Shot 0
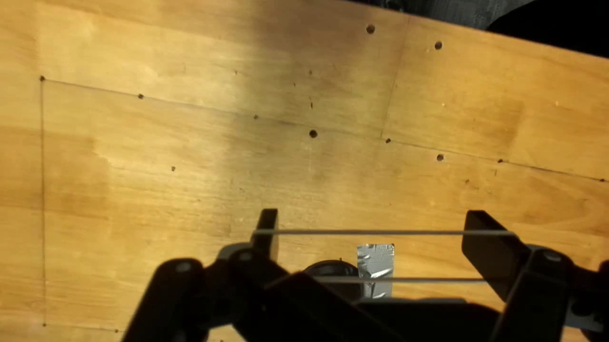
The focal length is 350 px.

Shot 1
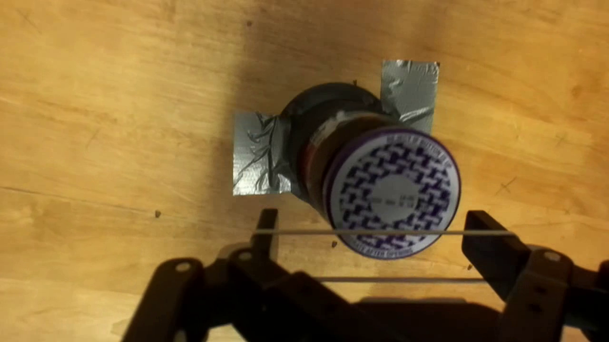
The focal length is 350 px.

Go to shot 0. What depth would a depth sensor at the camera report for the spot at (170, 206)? About 42.1 cm.
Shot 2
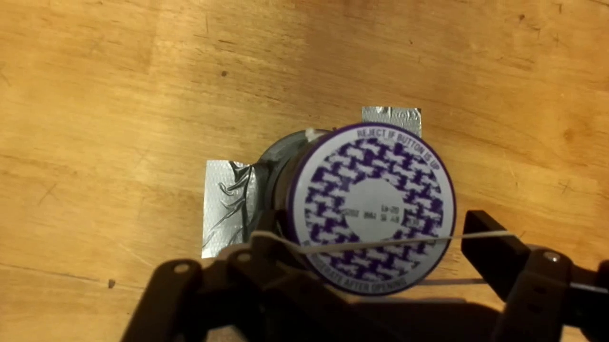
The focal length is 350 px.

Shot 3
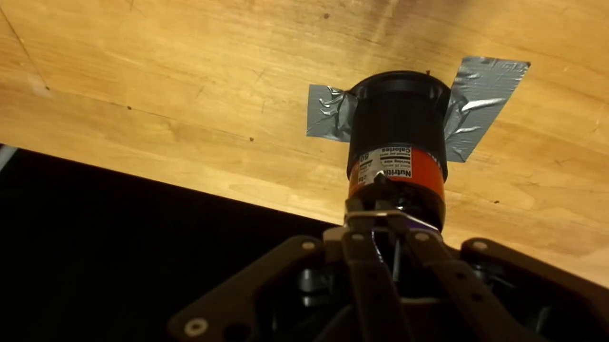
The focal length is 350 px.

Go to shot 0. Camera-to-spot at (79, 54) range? About 37.0 cm.
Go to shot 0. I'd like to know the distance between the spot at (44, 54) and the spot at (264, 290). About 41.2 cm.
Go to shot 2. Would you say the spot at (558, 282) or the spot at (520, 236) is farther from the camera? The spot at (520, 236).
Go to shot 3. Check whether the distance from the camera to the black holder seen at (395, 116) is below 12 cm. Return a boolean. False
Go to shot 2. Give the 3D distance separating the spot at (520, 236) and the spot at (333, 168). About 23.2 cm.
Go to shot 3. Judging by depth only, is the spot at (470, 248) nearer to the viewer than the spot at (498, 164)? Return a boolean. True
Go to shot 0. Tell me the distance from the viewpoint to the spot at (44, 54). About 36.8 cm.
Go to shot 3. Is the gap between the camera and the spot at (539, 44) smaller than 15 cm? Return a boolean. False
